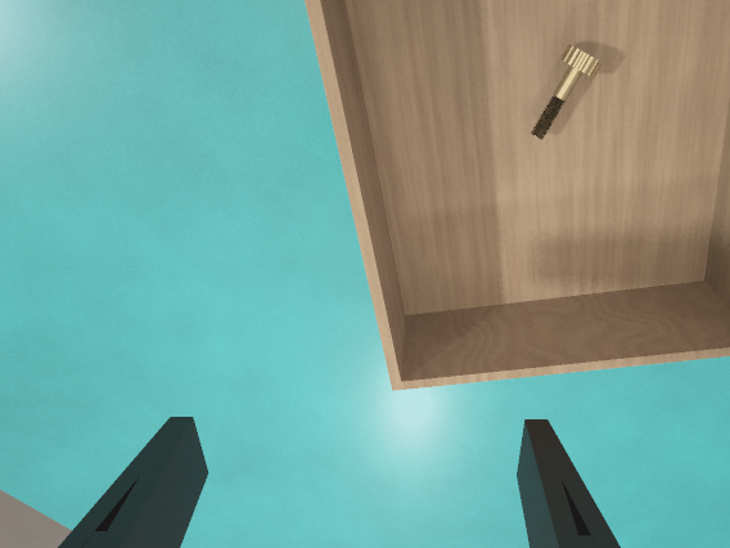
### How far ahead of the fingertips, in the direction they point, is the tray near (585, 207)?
7.7 cm

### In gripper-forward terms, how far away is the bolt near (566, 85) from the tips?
7.1 cm

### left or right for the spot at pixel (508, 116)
right

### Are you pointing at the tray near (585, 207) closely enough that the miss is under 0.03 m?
no

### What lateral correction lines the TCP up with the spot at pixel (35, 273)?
left by 11.4 cm

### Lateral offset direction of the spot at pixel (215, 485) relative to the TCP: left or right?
left

